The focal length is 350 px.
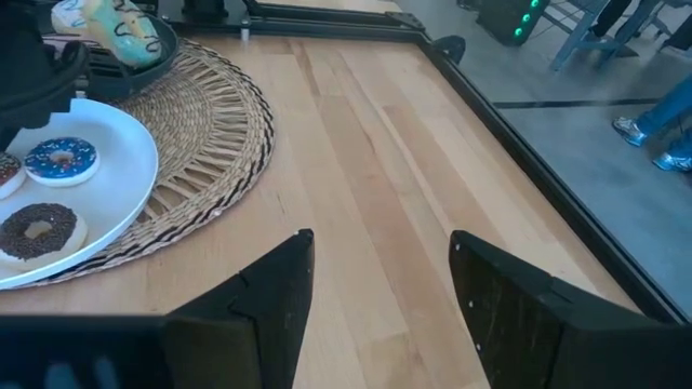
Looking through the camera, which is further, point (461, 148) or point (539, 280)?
point (461, 148)

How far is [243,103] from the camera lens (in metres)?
0.424

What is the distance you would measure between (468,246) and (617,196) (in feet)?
8.247

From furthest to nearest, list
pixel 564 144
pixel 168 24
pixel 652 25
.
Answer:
pixel 652 25, pixel 564 144, pixel 168 24

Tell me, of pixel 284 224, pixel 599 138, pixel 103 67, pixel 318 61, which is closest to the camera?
pixel 284 224

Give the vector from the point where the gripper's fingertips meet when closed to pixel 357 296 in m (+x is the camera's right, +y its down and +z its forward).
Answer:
(0.000, 0.067, 0.182)

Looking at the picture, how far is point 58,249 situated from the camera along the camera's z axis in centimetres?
23.7

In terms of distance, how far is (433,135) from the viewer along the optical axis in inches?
18.42

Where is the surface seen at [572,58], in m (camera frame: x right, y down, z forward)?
(2.215, -1.312, 3.381)

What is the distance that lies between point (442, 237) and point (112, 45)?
15.88 inches

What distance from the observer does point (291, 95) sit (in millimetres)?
462

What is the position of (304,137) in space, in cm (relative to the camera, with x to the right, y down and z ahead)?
(-4.8, -6.5, 41.1)

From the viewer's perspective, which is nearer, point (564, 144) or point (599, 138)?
point (564, 144)

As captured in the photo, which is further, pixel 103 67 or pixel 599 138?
pixel 599 138

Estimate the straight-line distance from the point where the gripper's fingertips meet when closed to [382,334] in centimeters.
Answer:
19.0

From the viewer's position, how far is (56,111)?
0.228m

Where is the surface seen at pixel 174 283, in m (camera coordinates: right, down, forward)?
(-0.131, 0.069, 0.267)

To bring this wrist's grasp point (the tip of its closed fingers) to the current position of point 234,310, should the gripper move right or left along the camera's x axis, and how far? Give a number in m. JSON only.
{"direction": "left", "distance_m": 0.030}

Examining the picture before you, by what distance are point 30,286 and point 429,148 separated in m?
0.406

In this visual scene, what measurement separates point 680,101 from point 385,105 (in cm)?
289.4

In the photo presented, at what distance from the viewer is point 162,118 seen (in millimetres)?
376

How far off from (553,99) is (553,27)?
1.214 m

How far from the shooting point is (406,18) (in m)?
0.673

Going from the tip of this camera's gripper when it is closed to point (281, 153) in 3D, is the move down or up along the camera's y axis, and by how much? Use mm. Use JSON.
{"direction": "up", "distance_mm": 62}

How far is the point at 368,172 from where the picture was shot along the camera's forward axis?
0.395 meters

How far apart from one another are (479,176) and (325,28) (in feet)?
1.189

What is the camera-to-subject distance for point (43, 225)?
0.244 metres
